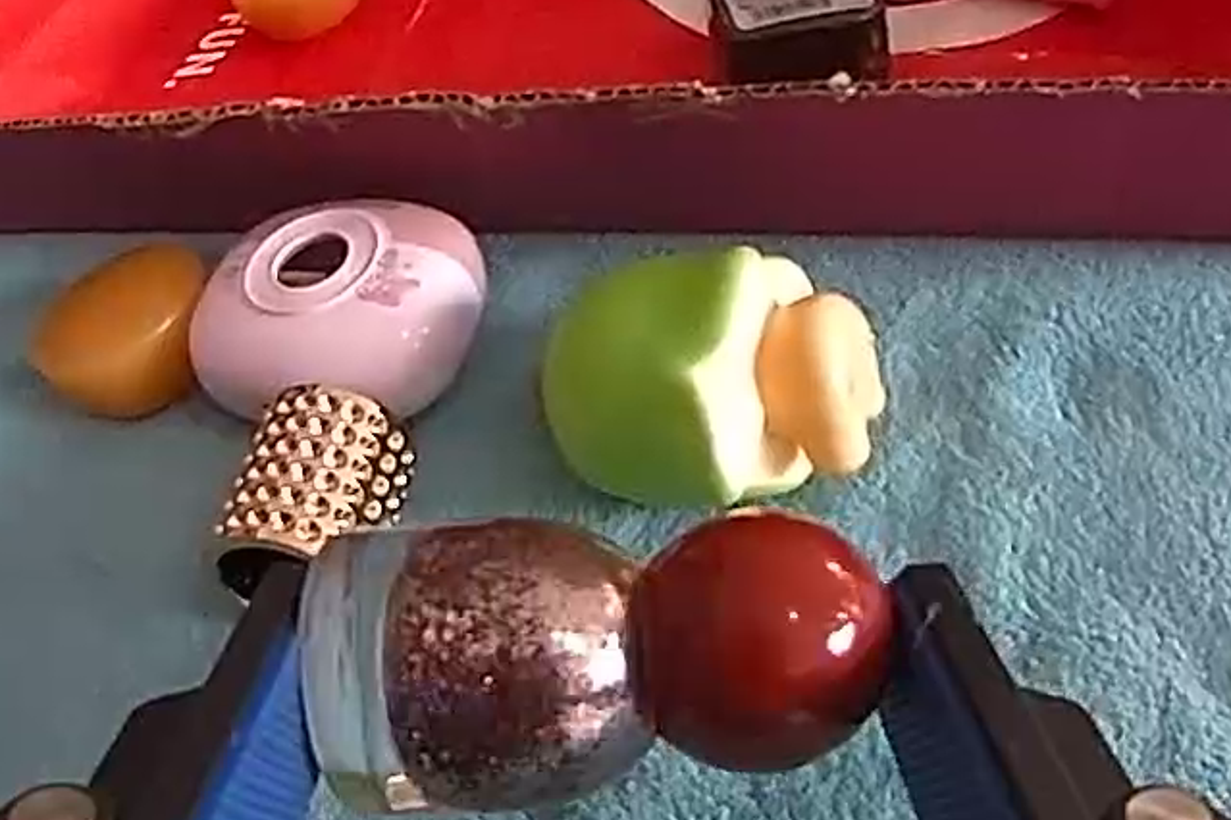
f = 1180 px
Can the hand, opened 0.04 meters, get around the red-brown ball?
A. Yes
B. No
A.
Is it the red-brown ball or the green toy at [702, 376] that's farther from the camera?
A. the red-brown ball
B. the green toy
B.
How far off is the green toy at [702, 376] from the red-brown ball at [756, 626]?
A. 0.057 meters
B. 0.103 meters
A.
